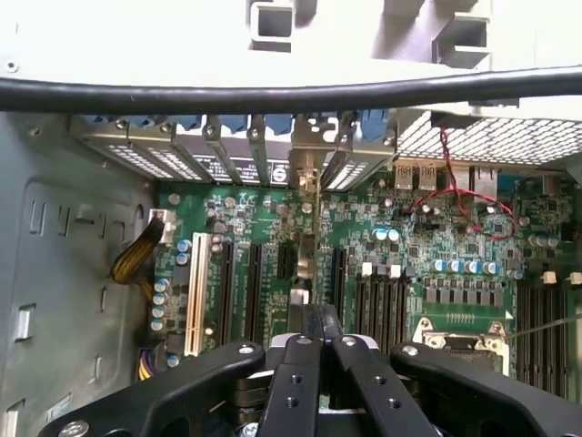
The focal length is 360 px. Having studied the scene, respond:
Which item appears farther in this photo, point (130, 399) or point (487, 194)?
point (487, 194)

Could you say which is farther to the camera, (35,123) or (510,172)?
(510,172)

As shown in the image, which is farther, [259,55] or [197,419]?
[259,55]

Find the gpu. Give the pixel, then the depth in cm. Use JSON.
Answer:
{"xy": [302, 264], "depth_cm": 20.6}

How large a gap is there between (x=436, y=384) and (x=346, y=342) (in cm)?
3.0

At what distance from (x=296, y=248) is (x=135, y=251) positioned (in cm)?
11.5

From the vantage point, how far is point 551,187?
0.257 metres

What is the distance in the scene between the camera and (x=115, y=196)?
215 millimetres

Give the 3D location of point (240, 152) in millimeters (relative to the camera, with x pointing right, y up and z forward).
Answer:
(-26, 36, 184)

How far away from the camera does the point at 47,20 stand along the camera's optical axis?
290 millimetres

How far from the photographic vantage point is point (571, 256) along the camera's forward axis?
0.275 m

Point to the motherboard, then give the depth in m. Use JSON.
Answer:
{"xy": [426, 247], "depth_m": 0.272}

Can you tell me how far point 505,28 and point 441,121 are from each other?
24.7cm

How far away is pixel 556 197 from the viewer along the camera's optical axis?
0.279m

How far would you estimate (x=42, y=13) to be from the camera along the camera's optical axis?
0.291 meters

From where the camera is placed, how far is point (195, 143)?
0.173m

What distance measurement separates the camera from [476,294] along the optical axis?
263 mm

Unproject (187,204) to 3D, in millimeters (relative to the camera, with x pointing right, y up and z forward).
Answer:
(-77, 14, 270)

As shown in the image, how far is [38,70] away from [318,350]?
0.130m
